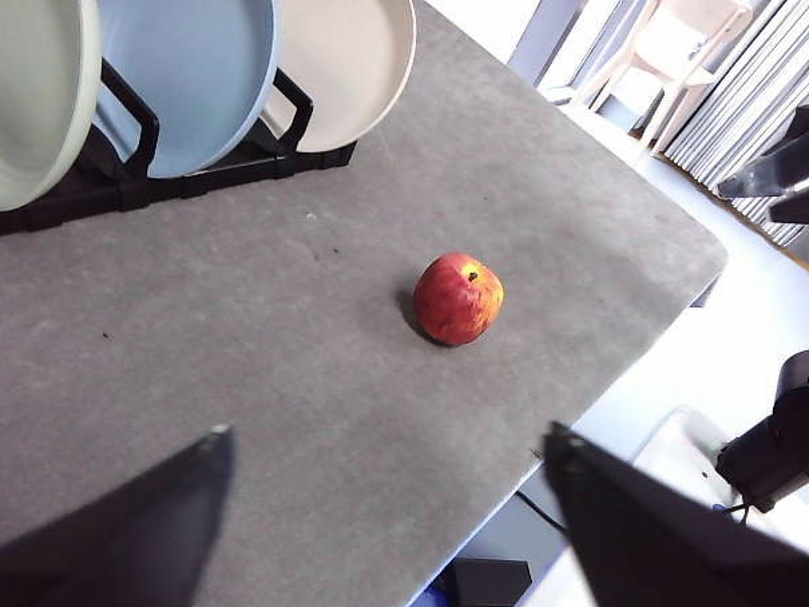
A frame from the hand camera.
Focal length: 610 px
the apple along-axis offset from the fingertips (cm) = 34.8
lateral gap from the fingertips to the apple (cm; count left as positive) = -5.3
